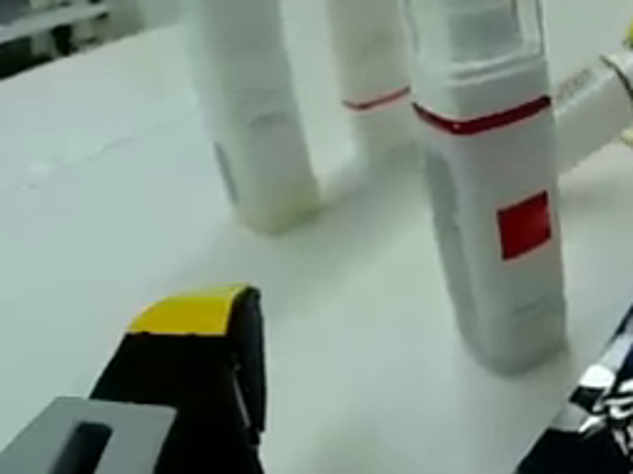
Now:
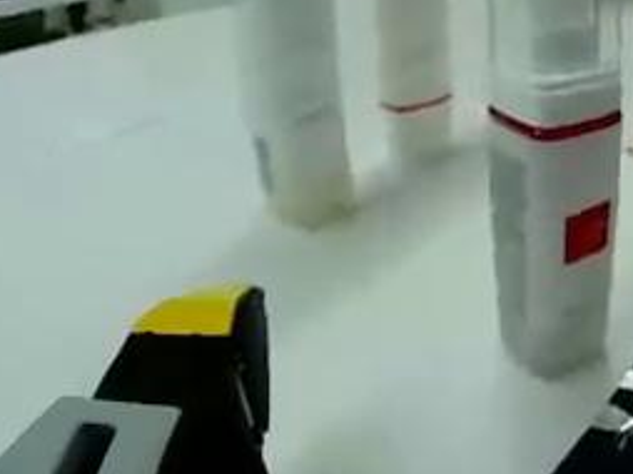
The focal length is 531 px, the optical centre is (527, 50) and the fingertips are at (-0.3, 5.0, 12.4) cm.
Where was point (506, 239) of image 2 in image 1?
[447, 236]
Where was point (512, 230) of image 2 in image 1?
[450, 227]
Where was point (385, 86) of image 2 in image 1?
[344, 83]
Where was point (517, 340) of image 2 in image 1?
[474, 338]
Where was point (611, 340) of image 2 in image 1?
[573, 334]
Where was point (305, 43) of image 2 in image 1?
[251, 47]
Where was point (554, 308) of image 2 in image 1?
[501, 305]
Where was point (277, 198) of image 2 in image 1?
[242, 204]
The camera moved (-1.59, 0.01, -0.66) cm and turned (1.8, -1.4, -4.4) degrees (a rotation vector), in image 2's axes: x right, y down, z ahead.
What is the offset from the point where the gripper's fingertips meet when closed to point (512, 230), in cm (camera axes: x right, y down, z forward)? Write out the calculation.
Same point in image 1: (450, 227)
Lens distortion: small
Corrected for the turn = (450, 227) rotated by (-1.8, 1.4, 4.4) degrees = (448, 239)
Parallax in x = 448 − 512 = -64 px
Pixels from centre = 448 − 527 = -79 px
Depth = (focal length × move right − pixels from centre × move ahead) ÷ parallax = (531 × (-1.59) − (-79) × (-0.66)) ÷ (-64) = (-844.29 − 52.14) ÷ (-64) = -896.43 ÷ (-64) = 14.0 cm
Right of the camera ≈ -0.4 cm
Down from the camera ≈ 4.9 cm
Offset = (right, down, depth) − fingertips = (-0.4, 4.9, 14.0) − (-0.3, 5.0, 12.4) = (-0.1, -0.1, 1.6) cm
Is that point where the fingertips would close? no
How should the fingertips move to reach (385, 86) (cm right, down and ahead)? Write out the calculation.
Same point in image 1: (344, 83)
Lens distortion: too large to triangulate
Estimated depth ≈ 27.5 cm
Right of the camera ≈ -7.6 cm
Down from the camera ≈ 1.9 cm
Offset = (right, down, depth) − fingertips = (-7.6, 1.9, 27.5) − (-0.3, 5.0, 12.4) = (-7.3, -3.1, 15.1) cm
Is that point where the fingertips would close? no
